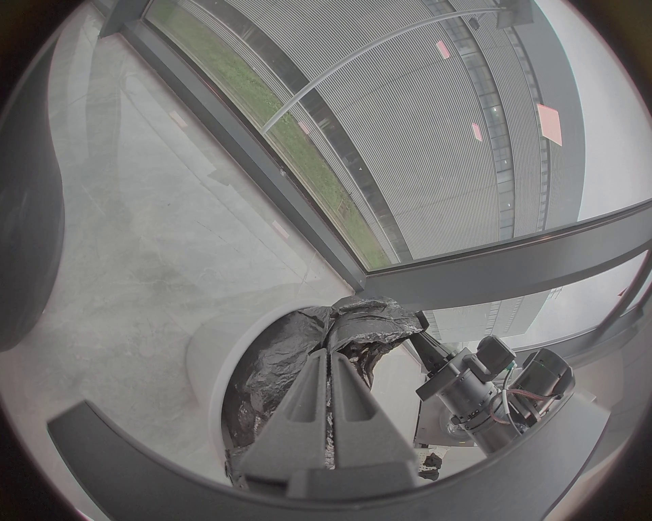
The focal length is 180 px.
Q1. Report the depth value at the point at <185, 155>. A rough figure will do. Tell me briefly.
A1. Estimated at 28 cm.

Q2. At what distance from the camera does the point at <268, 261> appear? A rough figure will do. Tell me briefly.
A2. Maybe 43 cm.

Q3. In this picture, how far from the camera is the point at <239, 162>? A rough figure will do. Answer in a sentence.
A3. That's 38 cm.

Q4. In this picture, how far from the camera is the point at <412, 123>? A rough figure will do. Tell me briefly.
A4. Roughly 30 cm.

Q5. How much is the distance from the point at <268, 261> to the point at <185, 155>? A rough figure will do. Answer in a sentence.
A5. It comes to 32 cm.

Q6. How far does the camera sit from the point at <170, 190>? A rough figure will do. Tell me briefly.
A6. 26 cm.

